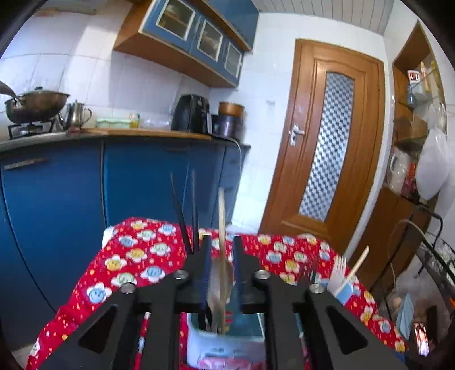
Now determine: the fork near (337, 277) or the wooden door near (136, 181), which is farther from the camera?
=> The wooden door is farther.
